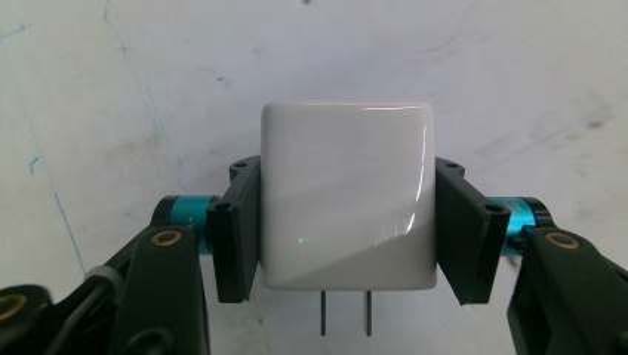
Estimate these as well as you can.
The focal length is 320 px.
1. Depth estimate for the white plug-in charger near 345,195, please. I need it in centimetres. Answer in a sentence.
The white plug-in charger near 345,195 lies at roughly 8.9 centimetres from the camera.
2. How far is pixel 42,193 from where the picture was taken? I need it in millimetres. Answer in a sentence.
The estimated depth of pixel 42,193 from the camera is 143 millimetres.
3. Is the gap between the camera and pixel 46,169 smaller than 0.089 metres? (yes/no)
No.
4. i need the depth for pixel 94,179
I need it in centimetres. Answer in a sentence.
From the viewpoint of this photo, pixel 94,179 is 14.4 centimetres away.
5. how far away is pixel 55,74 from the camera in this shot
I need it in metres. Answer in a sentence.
Pixel 55,74 sits 0.153 metres from the camera.
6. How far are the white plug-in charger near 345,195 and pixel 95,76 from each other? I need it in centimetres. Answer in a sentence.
The Euclidean distance from the white plug-in charger near 345,195 to pixel 95,76 measures 14.1 centimetres.
